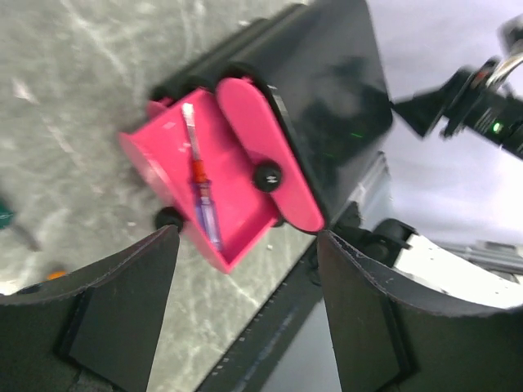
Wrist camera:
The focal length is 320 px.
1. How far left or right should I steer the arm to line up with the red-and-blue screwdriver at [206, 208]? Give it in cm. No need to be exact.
5 left
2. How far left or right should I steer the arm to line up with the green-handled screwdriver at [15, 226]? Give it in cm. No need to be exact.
21 left
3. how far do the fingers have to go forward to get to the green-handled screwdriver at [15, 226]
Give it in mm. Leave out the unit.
76
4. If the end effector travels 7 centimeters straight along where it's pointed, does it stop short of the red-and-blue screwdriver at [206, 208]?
Yes.
